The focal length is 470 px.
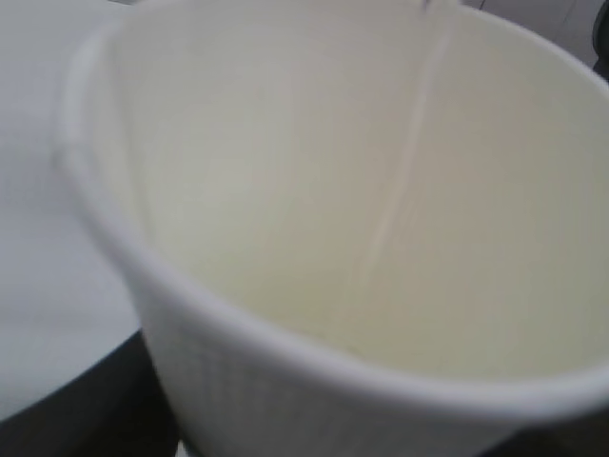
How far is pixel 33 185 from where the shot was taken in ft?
0.965

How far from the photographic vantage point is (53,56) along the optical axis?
1.358 feet

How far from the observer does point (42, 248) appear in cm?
26.1

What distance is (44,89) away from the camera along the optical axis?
14.74 inches

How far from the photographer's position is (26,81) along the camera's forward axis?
0.377 m

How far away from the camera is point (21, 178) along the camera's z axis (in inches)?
11.69

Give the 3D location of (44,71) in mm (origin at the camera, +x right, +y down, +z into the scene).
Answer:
(-217, -118, 393)

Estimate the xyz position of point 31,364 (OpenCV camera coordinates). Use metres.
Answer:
(-0.123, 0.068, 0.212)

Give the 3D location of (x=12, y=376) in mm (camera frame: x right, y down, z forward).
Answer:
(-127, 71, 206)

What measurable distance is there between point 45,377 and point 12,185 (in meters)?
0.138

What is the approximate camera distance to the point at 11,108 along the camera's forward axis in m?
0.347

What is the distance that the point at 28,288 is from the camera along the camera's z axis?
0.240 meters

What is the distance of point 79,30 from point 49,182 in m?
0.230

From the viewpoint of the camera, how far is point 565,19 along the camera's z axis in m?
0.976
